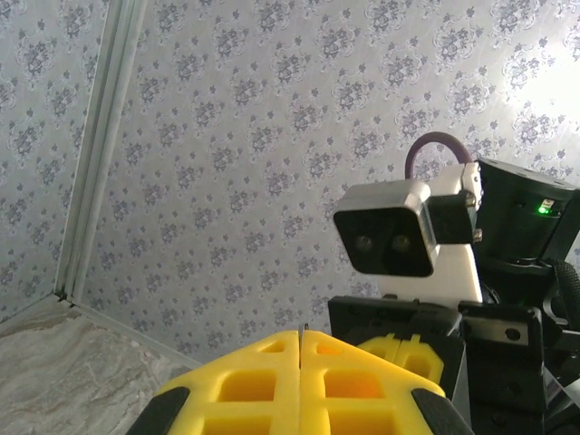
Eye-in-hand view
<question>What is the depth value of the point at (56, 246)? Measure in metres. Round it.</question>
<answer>0.74 m</answer>
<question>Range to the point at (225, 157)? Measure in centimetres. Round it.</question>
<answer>67 cm</answer>
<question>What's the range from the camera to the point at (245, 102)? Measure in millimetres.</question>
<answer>637 mm</answer>
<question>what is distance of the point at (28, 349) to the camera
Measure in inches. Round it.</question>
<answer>25 in</answer>
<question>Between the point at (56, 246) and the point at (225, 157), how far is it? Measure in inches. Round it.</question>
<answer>16 in</answer>
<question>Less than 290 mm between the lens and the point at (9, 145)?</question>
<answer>Nope</answer>
